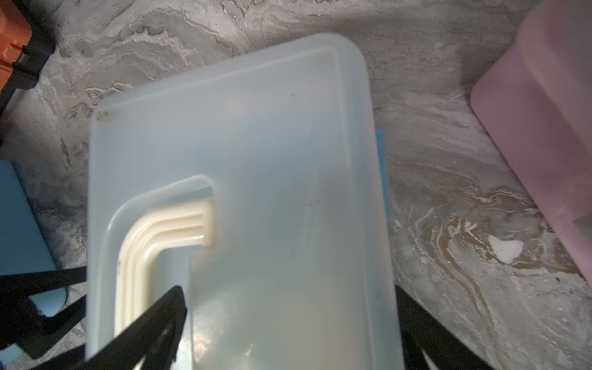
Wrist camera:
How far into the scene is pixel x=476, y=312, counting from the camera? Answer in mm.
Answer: About 158 mm.
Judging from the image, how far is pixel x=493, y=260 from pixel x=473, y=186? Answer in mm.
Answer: Looks like 54 mm.
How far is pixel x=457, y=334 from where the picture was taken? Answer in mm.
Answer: Pixel x=457, y=334 sits about 160 mm away.
